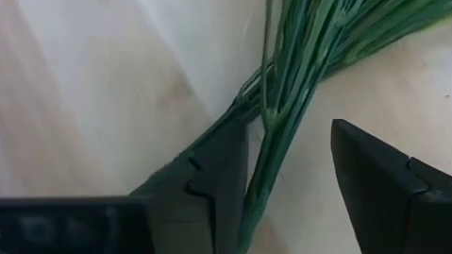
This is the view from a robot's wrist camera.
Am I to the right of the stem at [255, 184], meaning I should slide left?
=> Yes.
